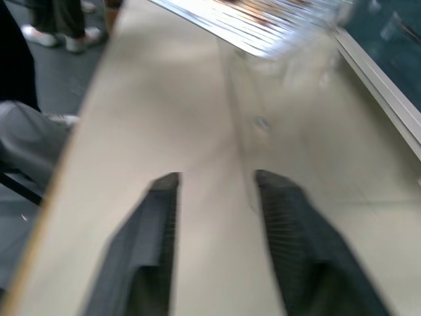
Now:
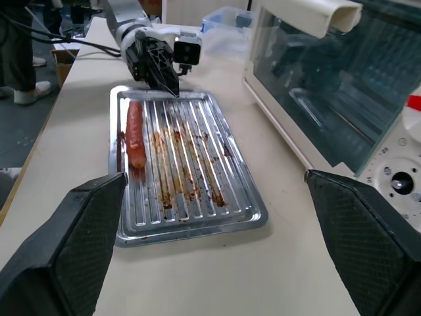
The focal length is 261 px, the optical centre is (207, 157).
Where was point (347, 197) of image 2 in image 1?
on the gripper
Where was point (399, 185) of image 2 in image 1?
out of view
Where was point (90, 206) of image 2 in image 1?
on the gripper
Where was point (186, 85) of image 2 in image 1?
hidden
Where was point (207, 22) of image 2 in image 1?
out of view
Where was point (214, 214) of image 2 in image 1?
hidden
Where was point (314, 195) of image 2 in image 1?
on the gripper
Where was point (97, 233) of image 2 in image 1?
on the gripper
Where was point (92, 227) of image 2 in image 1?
on the gripper
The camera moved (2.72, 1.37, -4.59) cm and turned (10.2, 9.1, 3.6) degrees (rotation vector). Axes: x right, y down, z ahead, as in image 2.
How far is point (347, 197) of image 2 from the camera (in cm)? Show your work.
In image 1: it moves with the camera, so can't triangulate
Estimated depth ≈ 7.5 cm
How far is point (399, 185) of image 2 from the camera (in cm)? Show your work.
In image 1: out of view, so can't triangulate
Estimated depth ≈ 20.4 cm
